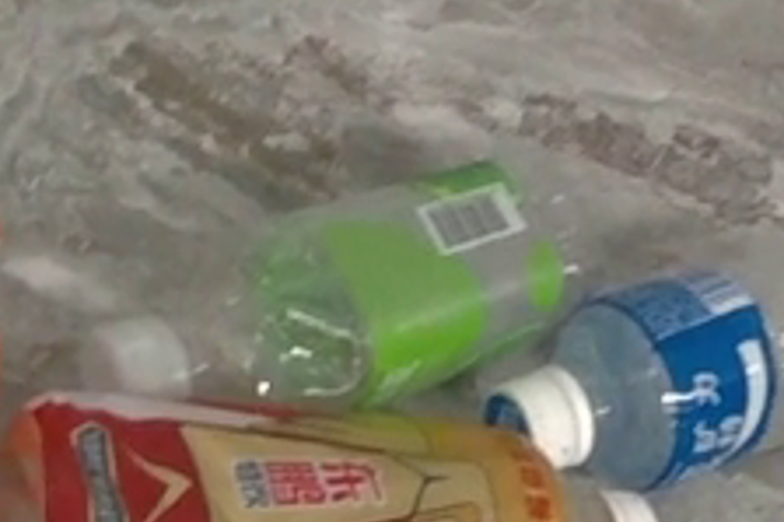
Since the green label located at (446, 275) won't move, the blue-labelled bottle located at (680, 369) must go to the left in the image to meet it.
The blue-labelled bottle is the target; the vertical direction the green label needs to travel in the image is down.
